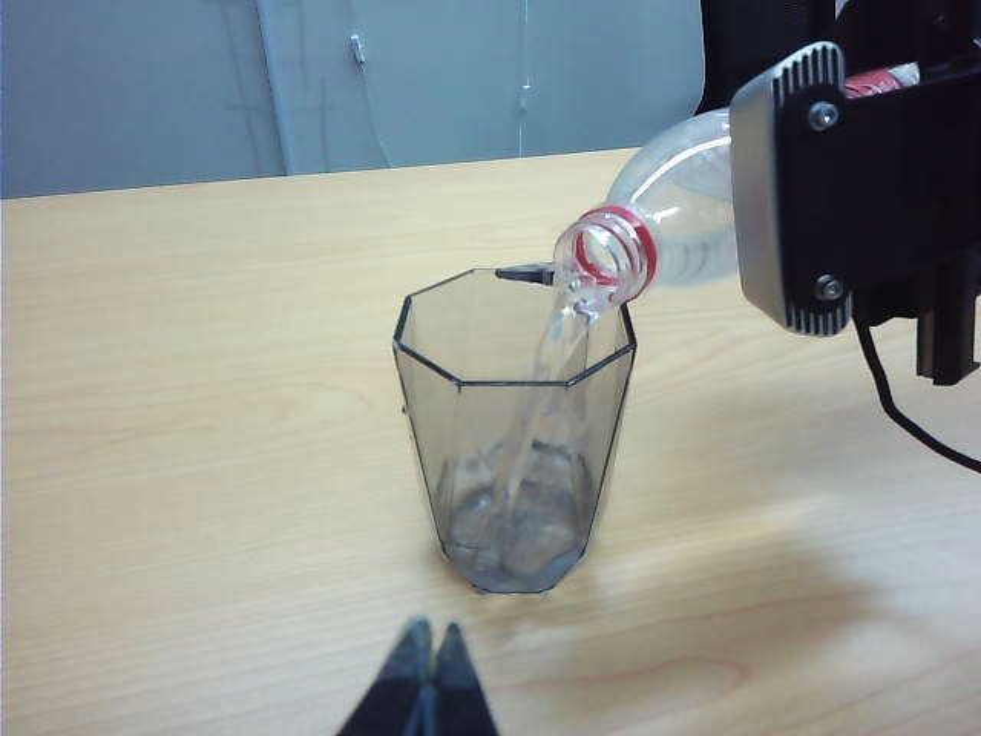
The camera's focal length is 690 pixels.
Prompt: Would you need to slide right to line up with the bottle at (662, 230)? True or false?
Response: true

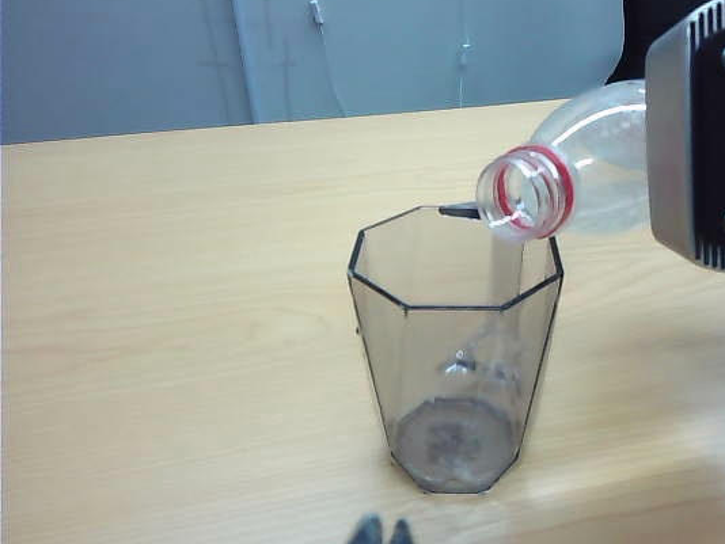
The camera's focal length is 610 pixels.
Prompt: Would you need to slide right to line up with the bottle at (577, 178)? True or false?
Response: true

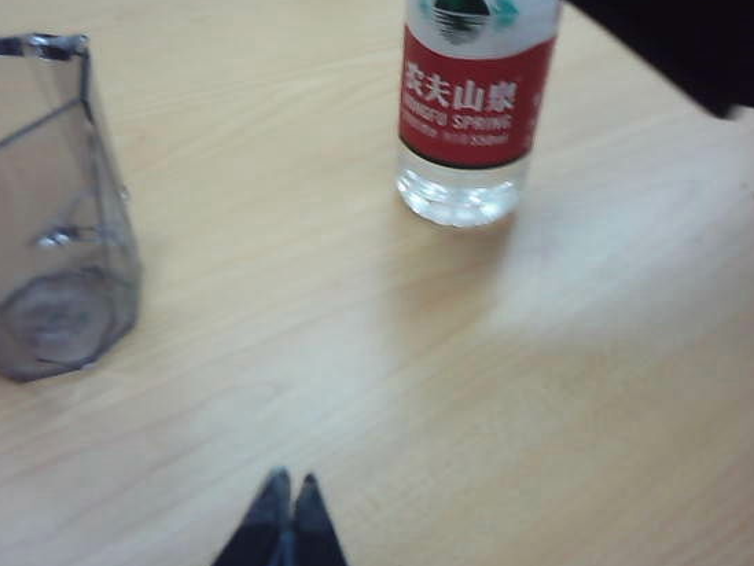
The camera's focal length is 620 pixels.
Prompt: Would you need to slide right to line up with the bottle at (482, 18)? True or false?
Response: true

